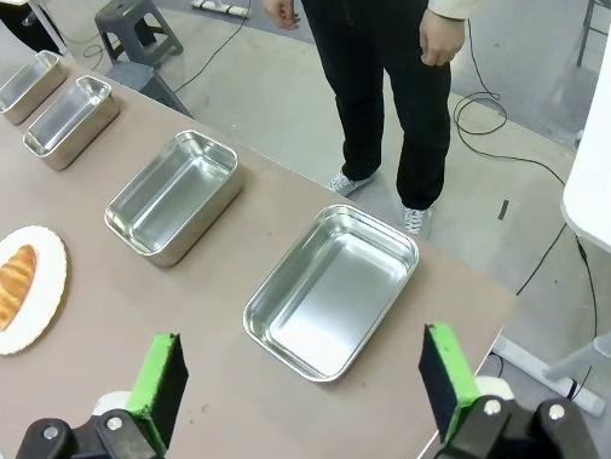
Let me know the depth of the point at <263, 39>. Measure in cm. 226.6 cm
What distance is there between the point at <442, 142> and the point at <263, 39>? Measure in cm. 147.8 cm
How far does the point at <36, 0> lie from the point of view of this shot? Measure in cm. 124.5 cm
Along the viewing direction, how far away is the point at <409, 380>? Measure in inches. 17.6 in
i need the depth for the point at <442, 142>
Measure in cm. 119.8 cm
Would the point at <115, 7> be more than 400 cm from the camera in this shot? no
